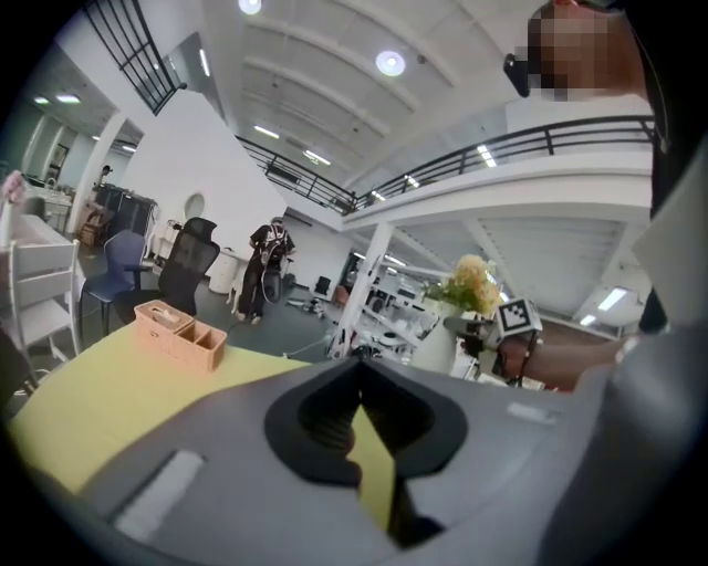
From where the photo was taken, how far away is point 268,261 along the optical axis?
2121 millimetres

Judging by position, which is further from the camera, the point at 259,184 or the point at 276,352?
the point at 259,184

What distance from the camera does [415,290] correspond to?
2306 mm

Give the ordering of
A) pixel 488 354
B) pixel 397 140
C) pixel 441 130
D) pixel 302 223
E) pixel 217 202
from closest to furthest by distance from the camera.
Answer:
pixel 488 354 < pixel 217 202 < pixel 441 130 < pixel 397 140 < pixel 302 223

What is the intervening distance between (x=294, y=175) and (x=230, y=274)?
144.97 inches

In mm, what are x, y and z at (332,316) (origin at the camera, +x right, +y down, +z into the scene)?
(-649, 1060, 4382)

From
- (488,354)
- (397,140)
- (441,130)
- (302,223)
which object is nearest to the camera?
(488,354)

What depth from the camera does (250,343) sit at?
173.7 centimetres

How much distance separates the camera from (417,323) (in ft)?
7.356

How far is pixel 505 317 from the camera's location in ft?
0.824

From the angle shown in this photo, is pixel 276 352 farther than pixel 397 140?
No

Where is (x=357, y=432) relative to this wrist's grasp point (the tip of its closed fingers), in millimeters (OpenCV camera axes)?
(-4, 433, 298)

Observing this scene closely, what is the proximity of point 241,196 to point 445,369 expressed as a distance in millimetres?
3752

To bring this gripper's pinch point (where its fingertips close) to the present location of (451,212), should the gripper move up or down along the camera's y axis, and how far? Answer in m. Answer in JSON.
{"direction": "up", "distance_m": 0.896}

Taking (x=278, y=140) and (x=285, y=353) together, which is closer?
(x=285, y=353)

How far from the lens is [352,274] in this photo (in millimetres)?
6422

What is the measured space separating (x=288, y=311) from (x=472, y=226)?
12.070 feet

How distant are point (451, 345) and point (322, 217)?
5.100m

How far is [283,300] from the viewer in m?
3.891

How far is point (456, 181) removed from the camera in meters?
1.801

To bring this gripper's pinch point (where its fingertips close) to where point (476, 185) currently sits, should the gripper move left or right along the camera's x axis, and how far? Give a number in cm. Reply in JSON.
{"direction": "right", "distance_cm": 141.9}

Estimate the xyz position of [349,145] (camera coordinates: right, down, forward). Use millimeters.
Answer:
(-302, -5257, 5606)

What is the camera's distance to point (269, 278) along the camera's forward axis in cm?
220.9

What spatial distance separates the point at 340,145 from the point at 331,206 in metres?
3.040

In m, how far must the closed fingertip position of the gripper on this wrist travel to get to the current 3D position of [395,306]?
2.461

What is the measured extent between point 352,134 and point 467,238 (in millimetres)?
5449

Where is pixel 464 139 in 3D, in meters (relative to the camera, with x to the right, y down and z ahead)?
(2.836, -3.644, 3.189)
